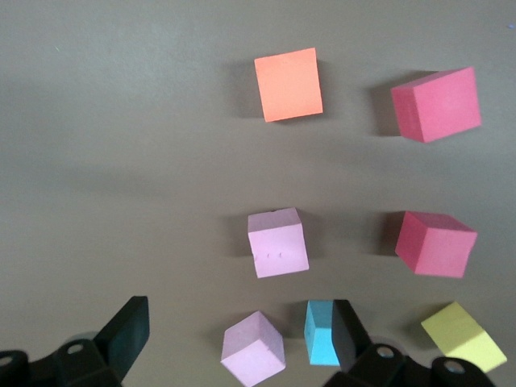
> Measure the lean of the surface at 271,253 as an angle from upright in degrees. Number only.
89
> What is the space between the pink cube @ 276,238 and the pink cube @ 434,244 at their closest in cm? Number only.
12.4
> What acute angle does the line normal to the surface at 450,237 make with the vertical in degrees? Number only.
2
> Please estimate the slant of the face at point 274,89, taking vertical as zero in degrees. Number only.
88
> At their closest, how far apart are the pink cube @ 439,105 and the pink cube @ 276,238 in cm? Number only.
15.2
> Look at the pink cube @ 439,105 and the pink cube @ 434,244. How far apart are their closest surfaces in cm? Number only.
9.8
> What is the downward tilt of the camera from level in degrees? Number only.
73
